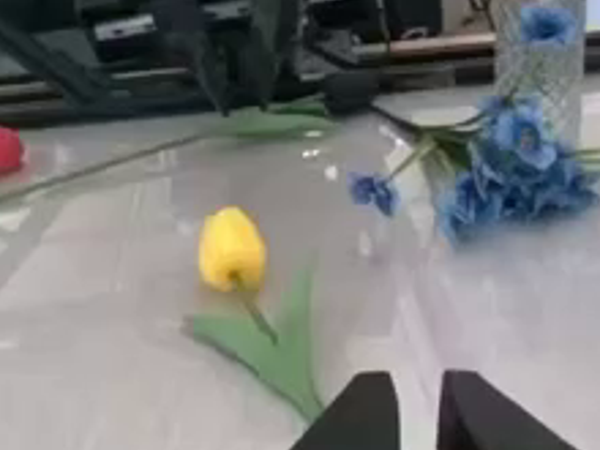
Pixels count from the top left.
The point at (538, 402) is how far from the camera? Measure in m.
About 0.356 meters.
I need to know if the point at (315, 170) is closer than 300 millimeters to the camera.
No.
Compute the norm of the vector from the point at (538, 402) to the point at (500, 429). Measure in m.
About 0.286 meters.
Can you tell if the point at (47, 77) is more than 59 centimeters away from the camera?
Yes.
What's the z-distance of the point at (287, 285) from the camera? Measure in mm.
About 467 millimeters.
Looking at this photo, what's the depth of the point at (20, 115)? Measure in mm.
About 753 millimeters.
